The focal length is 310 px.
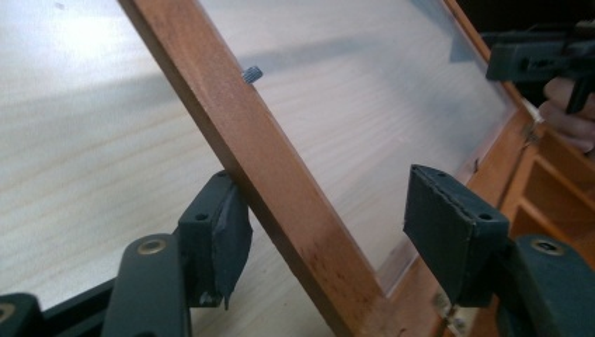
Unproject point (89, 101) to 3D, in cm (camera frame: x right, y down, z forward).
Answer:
(-10.4, -3.3, 15.0)

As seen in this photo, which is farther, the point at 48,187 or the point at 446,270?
the point at 48,187

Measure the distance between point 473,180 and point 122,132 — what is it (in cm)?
18.4

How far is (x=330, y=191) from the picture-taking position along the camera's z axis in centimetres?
17.9

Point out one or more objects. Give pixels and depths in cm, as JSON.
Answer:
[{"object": "wooden rail", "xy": [279, 176], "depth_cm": 8.8}]

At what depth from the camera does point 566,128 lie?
0.245 m

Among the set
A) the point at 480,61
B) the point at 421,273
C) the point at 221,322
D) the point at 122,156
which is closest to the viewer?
the point at 421,273

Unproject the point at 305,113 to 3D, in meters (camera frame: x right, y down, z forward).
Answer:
(0.005, -0.039, 0.213)

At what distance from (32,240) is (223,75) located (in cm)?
9.3

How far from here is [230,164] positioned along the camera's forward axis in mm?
84

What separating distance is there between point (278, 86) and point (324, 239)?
0.155 metres

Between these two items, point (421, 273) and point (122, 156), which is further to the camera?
point (122, 156)

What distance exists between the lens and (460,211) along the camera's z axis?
73 mm

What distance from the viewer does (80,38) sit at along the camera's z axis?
17.1cm

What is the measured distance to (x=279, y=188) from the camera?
8.6 cm

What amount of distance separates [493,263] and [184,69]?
9.0 cm

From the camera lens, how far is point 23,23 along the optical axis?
0.529 ft

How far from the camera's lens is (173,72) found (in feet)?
0.272
